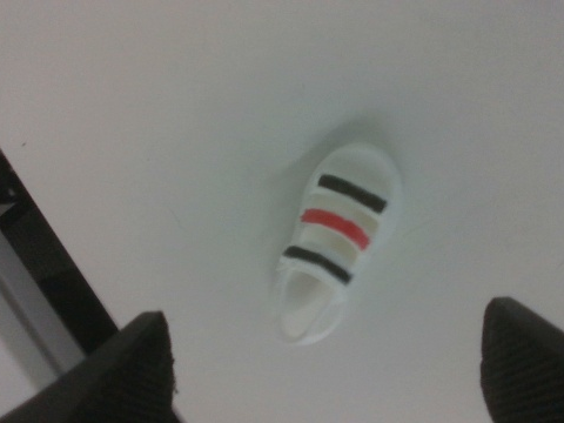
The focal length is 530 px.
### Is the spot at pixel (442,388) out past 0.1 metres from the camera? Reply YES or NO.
YES

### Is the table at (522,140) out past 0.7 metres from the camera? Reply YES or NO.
NO

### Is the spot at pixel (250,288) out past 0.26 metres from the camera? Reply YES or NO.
YES

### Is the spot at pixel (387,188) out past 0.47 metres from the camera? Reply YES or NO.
NO

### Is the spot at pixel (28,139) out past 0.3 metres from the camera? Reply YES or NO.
YES

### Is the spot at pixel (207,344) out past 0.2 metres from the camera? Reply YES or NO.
YES

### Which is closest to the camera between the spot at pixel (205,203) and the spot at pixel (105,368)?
It's the spot at pixel (105,368).

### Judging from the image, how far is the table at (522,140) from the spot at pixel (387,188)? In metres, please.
I'd say 0.078 metres.

